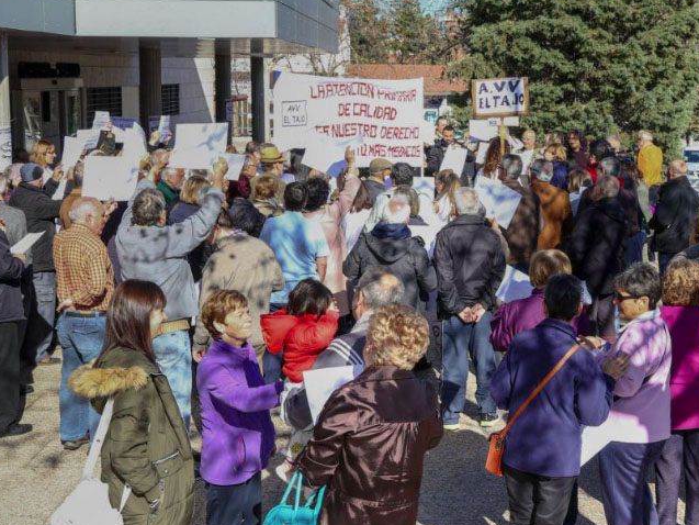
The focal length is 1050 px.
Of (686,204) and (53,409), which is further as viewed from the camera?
(686,204)

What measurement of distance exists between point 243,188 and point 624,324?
21.1ft

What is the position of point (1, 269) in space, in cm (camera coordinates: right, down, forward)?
(-241, 5, 749)

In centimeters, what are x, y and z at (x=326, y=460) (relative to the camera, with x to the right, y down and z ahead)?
(-9, 78, 413)

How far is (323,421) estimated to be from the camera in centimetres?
413

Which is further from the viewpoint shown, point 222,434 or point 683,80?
point 683,80

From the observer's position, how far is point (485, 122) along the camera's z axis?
1661 cm

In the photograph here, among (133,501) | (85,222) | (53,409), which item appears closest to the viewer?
(133,501)

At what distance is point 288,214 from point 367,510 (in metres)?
3.86

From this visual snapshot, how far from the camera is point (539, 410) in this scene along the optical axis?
480 cm

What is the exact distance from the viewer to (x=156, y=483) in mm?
4298

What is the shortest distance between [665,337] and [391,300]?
1.37 m

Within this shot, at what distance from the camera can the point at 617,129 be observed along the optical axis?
1138 inches

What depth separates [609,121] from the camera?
28.7 metres

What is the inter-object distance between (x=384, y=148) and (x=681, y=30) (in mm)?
20447

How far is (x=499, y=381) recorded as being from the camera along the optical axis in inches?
194

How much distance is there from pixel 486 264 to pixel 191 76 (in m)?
22.3

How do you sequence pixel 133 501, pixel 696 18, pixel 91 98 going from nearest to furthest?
1. pixel 133 501
2. pixel 91 98
3. pixel 696 18

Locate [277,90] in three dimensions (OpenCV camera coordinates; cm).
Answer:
(-77, -183, 1126)

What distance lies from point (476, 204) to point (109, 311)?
13.0 feet

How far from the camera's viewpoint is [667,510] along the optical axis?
576 centimetres

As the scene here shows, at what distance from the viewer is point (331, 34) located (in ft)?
71.9

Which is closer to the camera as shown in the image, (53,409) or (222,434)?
(222,434)
